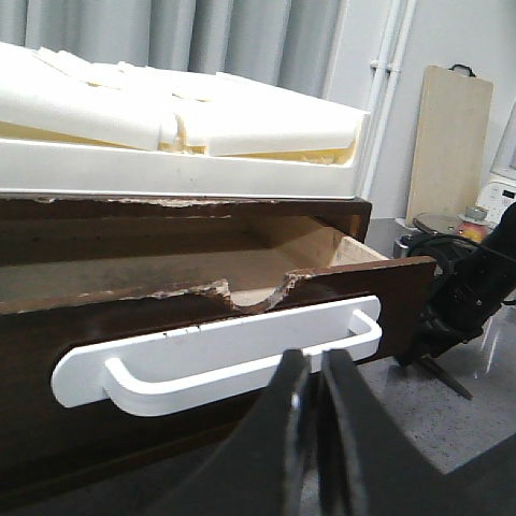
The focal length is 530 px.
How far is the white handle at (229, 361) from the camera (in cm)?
29.1
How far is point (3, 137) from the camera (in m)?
0.283
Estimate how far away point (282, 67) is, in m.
1.066
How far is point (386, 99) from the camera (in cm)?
121.2
